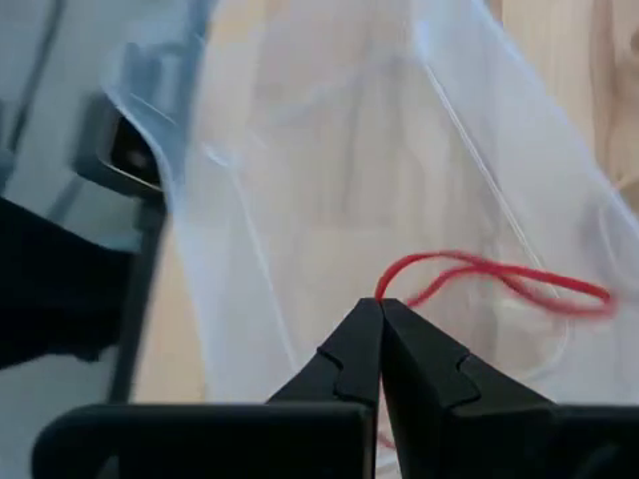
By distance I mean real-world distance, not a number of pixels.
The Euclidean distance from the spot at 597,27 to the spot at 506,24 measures 4 centimeters.
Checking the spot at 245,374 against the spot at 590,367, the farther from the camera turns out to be the spot at 245,374.
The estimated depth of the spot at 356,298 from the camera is 20 centimeters.
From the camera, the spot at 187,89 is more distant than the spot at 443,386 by 22 centimeters.
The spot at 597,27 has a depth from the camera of 19 centimeters.
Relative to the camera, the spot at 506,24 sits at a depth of 21 centimeters.
